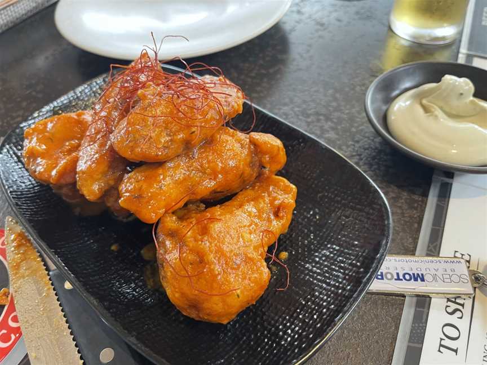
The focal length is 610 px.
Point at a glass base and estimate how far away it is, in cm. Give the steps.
Position in the image: (425, 32)
Edge pixels: (390, 28), (457, 36)
Size in the image = √((457 − 390)² + (36 − 28)²) = 67 px
Physical size ≈ 5.4 cm
Depth = focal length × physical size ÷ size in the image = 610 × 5.4 ÷ 67 = 49.2 cm
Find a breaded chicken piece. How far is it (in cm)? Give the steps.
Position in the image: (200, 173)
Edge pixels: (119, 202), (282, 143)
Size in the image = √((282 − 119)² + (202 − 143)²) = 173 px
Physical size ≈ 8.6 cm
Depth = focal length × physical size ÷ size in the image = 610 × 8.6 ÷ 173 = 30.3 cm
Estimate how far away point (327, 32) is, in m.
0.52
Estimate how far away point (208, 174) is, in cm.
30.5
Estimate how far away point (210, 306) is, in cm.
27.1
